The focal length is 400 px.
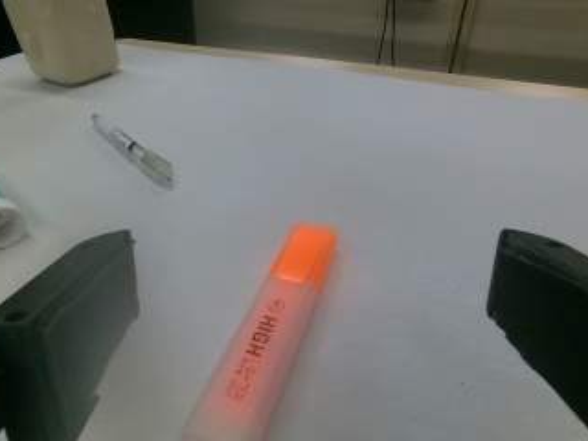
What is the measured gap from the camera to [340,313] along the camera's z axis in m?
0.178

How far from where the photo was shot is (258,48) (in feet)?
5.360

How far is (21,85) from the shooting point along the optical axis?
43.3cm

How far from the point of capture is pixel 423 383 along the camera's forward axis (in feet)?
0.497

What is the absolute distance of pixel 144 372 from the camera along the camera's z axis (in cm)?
15.6

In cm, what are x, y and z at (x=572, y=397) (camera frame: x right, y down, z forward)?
(4.8, 3.1, 7.1)

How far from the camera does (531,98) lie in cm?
36.3

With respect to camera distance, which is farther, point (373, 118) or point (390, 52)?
point (390, 52)

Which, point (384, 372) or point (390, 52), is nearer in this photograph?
point (384, 372)

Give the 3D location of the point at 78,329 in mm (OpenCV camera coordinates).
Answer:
(-37, 19, 67)

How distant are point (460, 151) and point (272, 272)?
0.183 m

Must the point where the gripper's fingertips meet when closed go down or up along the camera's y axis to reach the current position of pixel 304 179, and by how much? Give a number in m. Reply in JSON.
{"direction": "up", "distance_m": 0.034}

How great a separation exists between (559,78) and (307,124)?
135.6 cm

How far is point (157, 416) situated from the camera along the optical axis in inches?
5.58

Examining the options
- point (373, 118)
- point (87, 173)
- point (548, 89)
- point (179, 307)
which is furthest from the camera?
point (548, 89)

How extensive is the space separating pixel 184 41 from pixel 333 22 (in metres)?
0.541

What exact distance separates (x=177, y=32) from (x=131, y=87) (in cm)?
101.7

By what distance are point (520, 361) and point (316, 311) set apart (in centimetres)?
8.2

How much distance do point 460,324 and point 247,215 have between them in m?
0.125

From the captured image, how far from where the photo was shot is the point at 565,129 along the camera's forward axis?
315 mm

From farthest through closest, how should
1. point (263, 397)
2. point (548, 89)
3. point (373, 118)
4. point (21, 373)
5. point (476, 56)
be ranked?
point (476, 56)
point (548, 89)
point (373, 118)
point (263, 397)
point (21, 373)

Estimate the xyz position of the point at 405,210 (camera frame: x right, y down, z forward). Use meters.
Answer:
(0.065, -0.006, 0.236)

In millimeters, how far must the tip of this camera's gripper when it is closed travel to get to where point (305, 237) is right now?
84

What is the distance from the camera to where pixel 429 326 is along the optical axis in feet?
0.564

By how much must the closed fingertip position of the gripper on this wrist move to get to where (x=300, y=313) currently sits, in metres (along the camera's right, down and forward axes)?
(-0.001, 0.032, 0.051)

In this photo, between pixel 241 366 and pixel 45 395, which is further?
pixel 241 366

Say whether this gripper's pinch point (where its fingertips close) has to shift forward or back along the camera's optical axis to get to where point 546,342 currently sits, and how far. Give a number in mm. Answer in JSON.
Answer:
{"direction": "back", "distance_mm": 37}
